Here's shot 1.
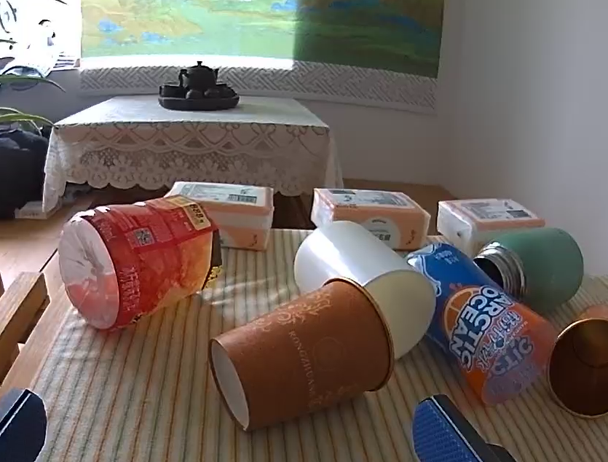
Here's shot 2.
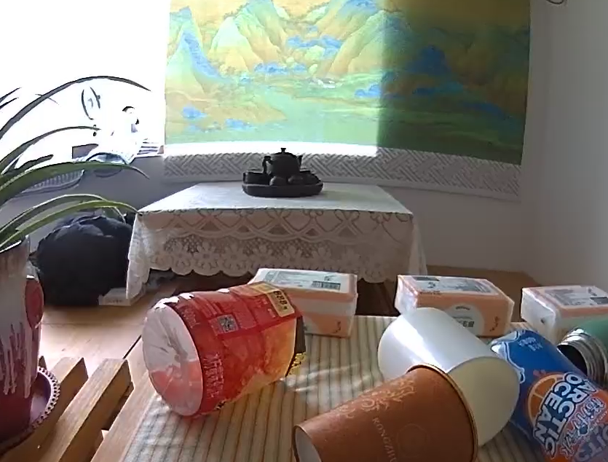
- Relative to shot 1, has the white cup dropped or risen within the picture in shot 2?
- dropped
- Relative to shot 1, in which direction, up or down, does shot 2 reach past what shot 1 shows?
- up
